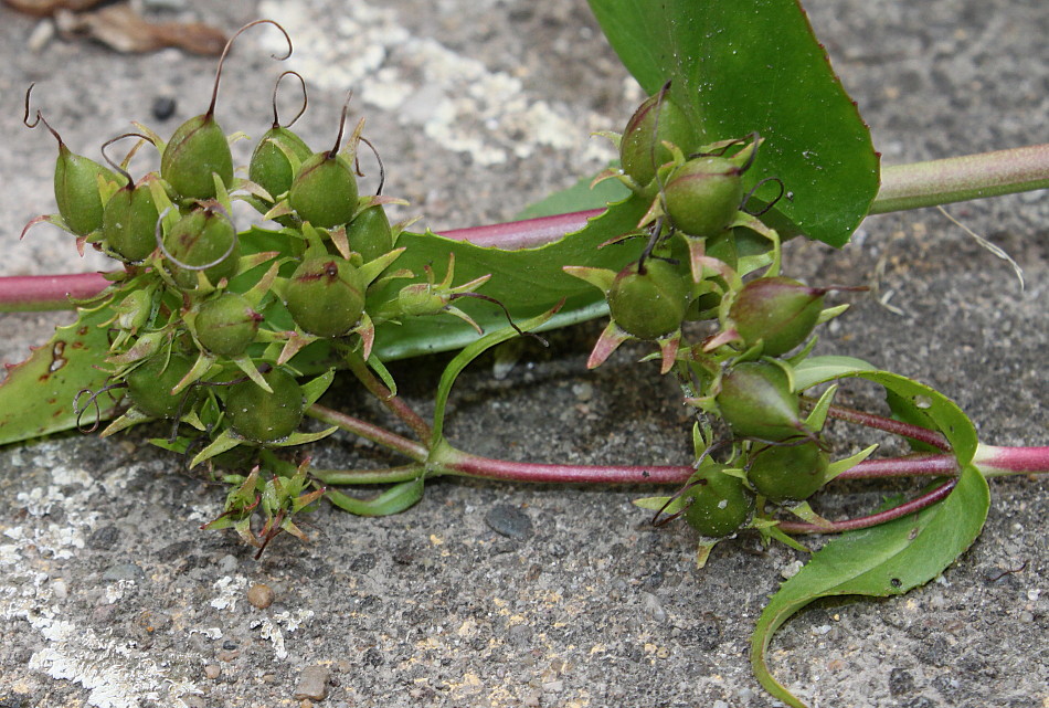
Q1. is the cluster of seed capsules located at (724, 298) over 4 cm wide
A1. no

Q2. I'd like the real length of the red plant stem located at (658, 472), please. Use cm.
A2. Best guess, 7.0 cm.

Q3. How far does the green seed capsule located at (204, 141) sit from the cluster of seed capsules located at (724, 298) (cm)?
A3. ~6.7 cm

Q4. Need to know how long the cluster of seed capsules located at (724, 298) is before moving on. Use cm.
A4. That's around 5.5 cm.

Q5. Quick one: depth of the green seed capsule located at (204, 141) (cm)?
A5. Around 21.0 cm.

